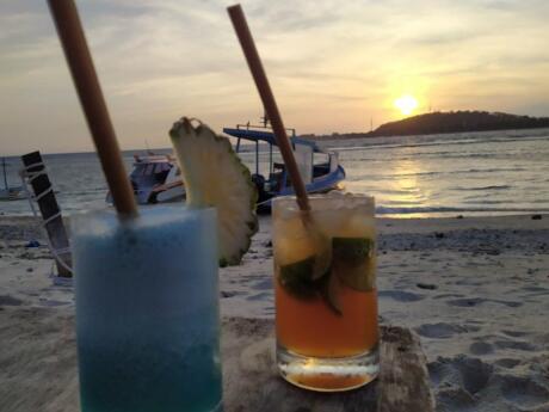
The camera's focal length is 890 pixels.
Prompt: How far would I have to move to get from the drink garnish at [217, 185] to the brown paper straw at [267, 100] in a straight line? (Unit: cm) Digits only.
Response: 6.0

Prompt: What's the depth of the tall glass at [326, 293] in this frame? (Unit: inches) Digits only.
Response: 20.1

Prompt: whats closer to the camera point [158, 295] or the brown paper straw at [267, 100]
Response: point [158, 295]

